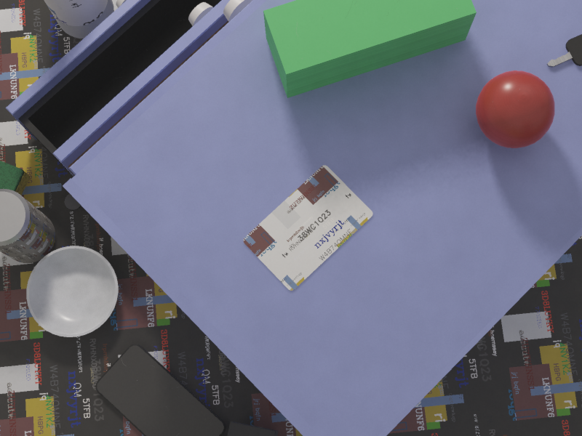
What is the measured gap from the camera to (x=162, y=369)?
3.817 ft

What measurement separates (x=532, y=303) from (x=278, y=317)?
1.830 ft

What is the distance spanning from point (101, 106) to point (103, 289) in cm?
23.3

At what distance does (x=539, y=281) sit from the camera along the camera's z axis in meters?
1.187

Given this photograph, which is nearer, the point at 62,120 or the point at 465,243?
the point at 465,243

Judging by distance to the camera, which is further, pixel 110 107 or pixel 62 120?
pixel 62 120

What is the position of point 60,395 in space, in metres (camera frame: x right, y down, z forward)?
(-0.277, 0.213, 1.167)

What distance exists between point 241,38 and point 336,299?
21.8 centimetres

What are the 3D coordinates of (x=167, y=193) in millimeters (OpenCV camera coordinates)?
(-93, -18, 736)

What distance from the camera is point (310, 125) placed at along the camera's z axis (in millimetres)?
745

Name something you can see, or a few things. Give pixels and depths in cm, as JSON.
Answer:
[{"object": "block", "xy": [357, 36], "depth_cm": 70.6}, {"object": "card", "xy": [308, 227], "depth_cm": 72.7}]

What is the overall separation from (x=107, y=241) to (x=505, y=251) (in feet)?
2.034

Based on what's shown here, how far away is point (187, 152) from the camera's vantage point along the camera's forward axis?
0.742 m

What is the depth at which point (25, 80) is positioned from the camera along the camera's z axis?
125.3cm

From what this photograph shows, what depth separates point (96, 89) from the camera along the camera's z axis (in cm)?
122.5

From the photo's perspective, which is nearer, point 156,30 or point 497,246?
point 497,246

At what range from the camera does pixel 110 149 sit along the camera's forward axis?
2.440 ft

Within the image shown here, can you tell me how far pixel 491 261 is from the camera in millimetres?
721
